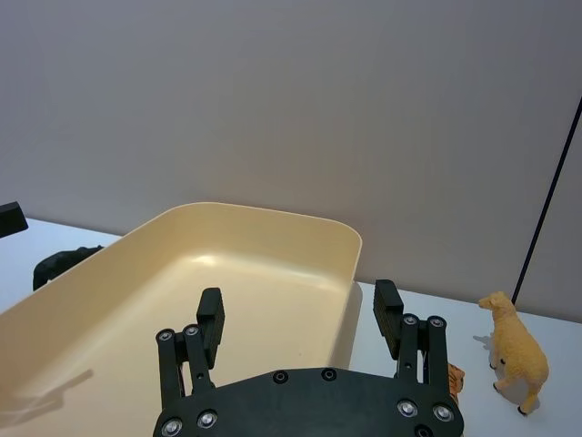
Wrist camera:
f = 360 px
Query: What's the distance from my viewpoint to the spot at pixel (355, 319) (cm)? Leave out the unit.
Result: 39.8
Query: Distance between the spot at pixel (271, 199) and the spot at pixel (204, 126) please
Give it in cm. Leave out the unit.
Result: 12.8
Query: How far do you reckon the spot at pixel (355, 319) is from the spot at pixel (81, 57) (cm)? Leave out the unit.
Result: 47.9
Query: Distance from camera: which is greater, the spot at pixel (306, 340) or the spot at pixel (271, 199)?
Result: spot at pixel (271, 199)
